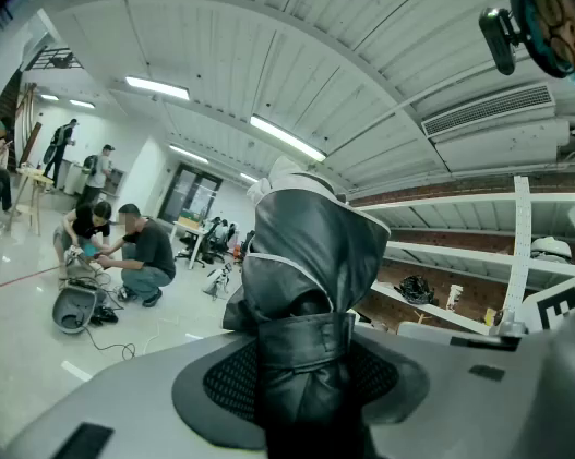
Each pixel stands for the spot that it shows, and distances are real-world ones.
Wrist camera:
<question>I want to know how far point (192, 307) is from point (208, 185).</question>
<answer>3.79 metres</answer>
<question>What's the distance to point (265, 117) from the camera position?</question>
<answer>2.52 metres</answer>
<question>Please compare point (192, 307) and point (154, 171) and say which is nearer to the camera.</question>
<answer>point (192, 307)</answer>
